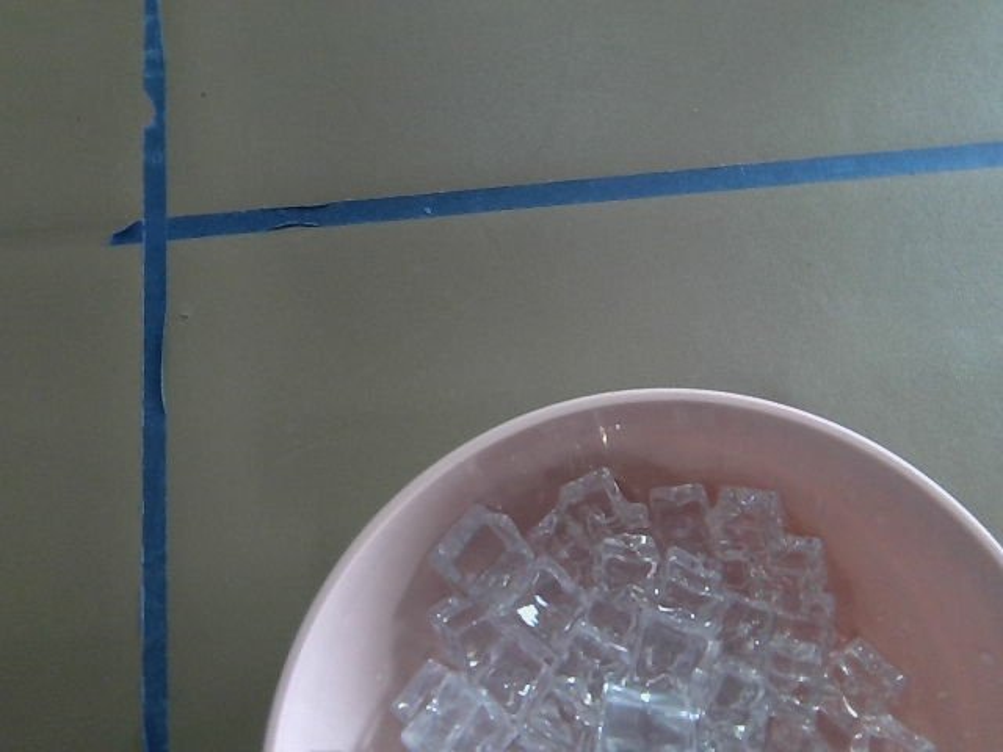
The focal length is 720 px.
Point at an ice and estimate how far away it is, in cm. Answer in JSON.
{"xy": [481, 555], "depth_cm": 23.8}
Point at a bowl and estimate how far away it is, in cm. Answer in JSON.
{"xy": [914, 564], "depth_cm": 20.4}
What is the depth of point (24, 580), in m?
0.286
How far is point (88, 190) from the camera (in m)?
0.307
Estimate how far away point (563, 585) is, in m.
0.238
